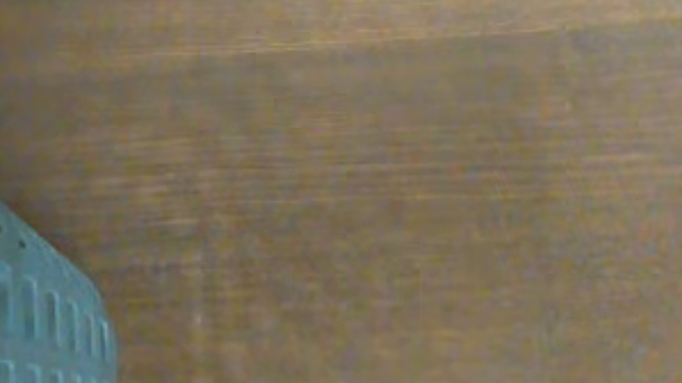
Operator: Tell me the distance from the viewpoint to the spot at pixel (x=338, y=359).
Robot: Roughly 407 millimeters
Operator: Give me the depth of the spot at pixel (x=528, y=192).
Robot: Roughly 425 millimeters
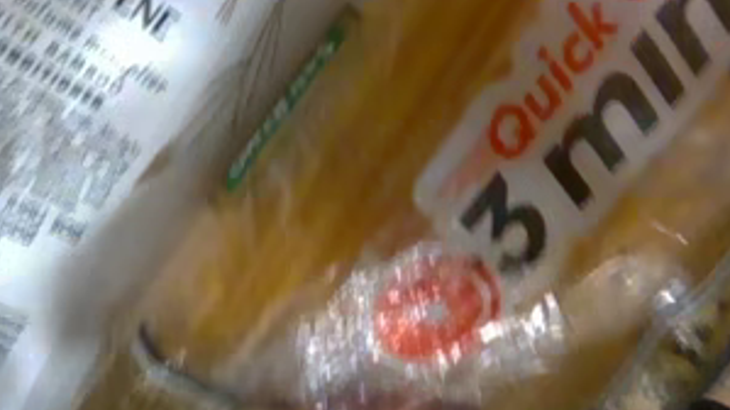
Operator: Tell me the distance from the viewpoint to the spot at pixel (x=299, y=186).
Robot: Roughly 107 millimeters
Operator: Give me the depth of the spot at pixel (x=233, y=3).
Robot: Roughly 116 millimeters
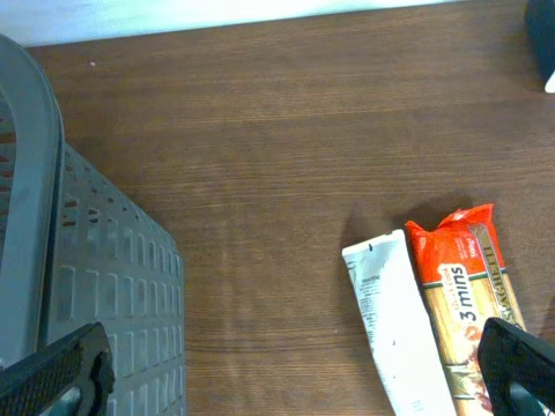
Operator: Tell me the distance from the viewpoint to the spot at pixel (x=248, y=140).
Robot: Roughly 466 millimeters
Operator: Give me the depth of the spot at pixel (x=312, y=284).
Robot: Roughly 407 millimeters
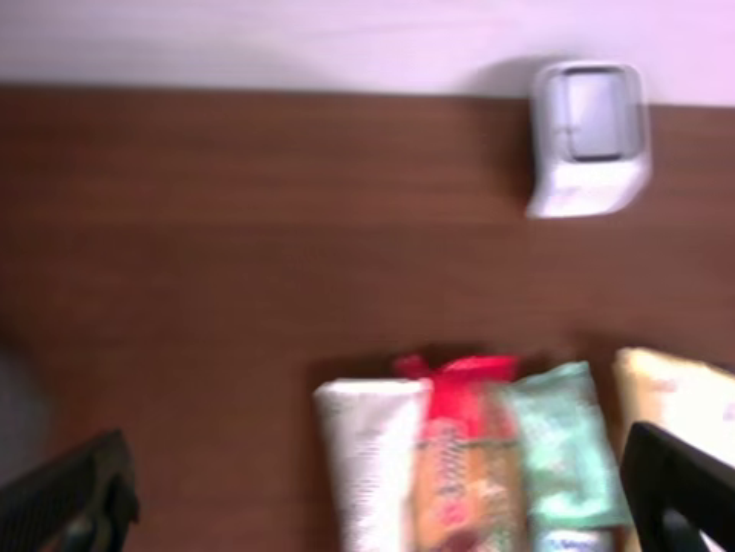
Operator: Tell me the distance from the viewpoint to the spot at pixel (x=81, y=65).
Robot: Roughly 490 millimeters
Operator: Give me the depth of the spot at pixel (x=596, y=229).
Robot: Roughly 482 millimeters
